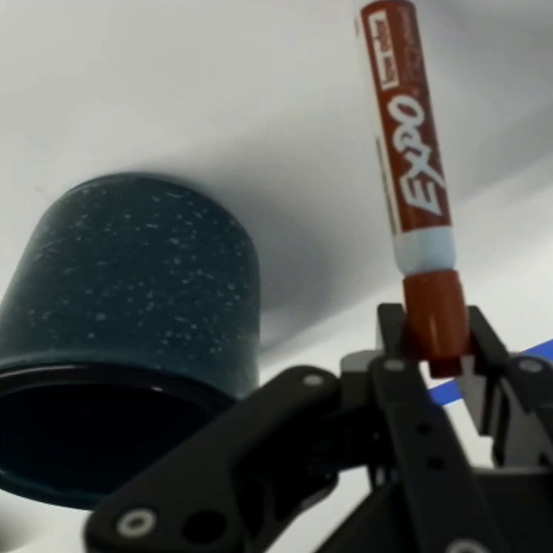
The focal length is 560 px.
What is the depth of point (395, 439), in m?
0.094
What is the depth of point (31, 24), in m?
0.175
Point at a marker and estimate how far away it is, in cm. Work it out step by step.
Position in the image: (386, 29)
Edge pixels: (385, 191), (444, 181)
Size in pixels = sqrt((444 - 385)^2 + (191 - 181)^2) = 60 px
Real size ≈ 1.6 cm
Distance from the camera = focal length * real size / size in pixels = 560 * 1.6 / 60 = 14.9 cm
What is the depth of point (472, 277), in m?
0.272
